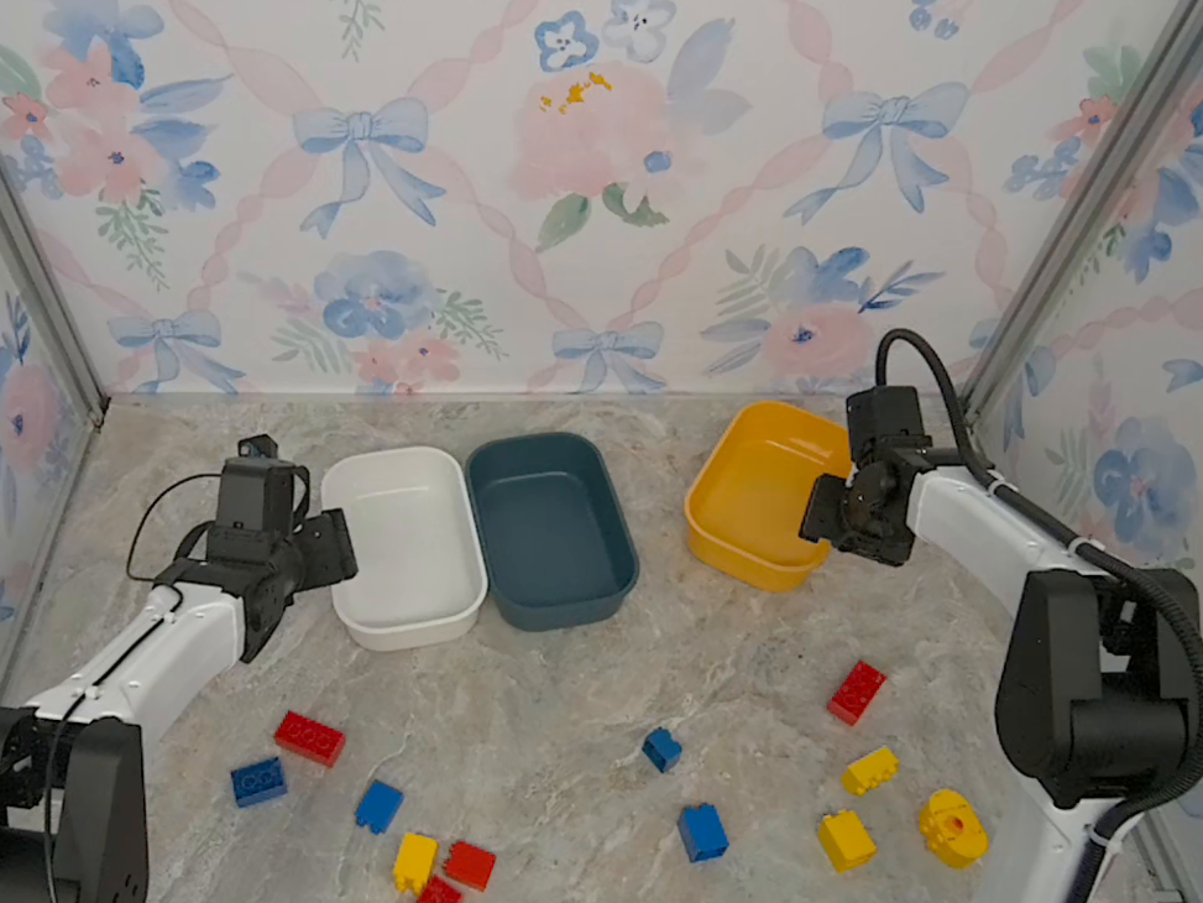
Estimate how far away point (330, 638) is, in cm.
100.5
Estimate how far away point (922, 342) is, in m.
0.788
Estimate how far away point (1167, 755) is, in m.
0.540
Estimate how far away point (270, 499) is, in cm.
73.3
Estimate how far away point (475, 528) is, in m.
1.019
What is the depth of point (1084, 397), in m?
1.048
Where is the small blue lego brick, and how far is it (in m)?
(663, 751), 0.896 m
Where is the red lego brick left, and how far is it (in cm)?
(308, 736), 91.1 cm
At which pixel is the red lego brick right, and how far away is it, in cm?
(854, 697), 94.3 cm
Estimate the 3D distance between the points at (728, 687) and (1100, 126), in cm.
70.8
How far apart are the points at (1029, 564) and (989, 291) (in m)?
0.687
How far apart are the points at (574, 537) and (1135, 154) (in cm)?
70.7
